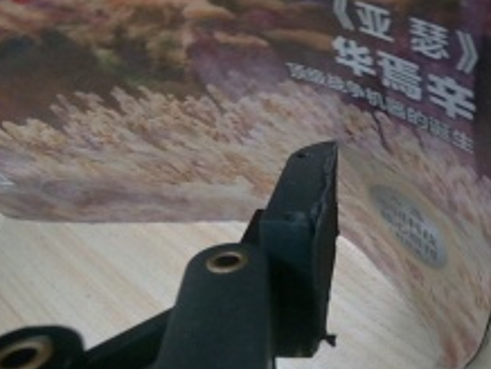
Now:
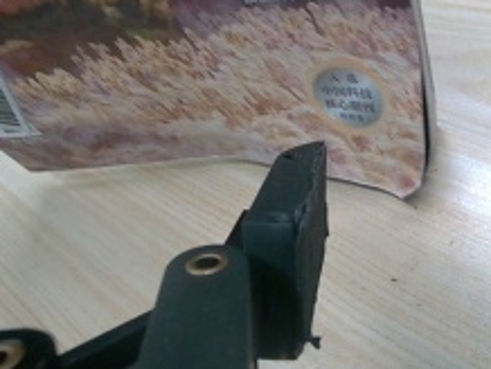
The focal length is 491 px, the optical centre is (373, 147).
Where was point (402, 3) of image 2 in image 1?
moved
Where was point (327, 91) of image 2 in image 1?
moved
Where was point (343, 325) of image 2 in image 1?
[352, 320]
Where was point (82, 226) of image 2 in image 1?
hidden
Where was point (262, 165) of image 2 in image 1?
hidden
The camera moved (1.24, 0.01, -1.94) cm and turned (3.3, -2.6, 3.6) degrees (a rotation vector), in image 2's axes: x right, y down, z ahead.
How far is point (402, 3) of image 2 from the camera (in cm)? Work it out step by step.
Same point in image 1: it moved, so can't triangulate
Depth by eye ≈ 12.4 cm
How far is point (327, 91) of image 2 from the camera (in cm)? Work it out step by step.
Same point in image 1: it moved, so can't triangulate
Depth by eye ≈ 15.3 cm
